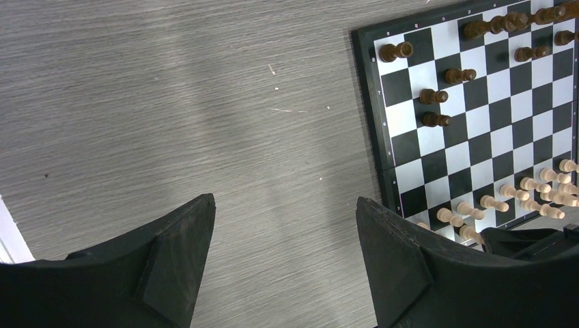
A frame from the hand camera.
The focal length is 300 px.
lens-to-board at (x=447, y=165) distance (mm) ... 331
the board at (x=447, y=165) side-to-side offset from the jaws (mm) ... right 182
